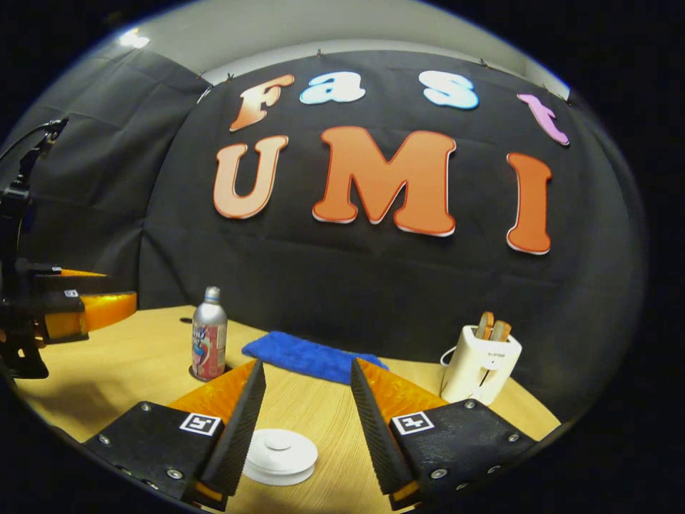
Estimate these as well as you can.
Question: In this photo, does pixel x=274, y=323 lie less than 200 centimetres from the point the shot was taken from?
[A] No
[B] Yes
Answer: [B] Yes

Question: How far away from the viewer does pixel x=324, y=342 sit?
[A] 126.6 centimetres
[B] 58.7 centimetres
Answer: [B] 58.7 centimetres

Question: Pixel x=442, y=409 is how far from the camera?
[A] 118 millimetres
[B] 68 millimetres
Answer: [B] 68 millimetres

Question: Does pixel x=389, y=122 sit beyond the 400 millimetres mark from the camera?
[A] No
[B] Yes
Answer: [B] Yes

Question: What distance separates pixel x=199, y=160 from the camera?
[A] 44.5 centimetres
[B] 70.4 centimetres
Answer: [B] 70.4 centimetres

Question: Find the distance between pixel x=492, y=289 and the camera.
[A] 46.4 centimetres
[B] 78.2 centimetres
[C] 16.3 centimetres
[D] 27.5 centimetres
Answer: [A] 46.4 centimetres

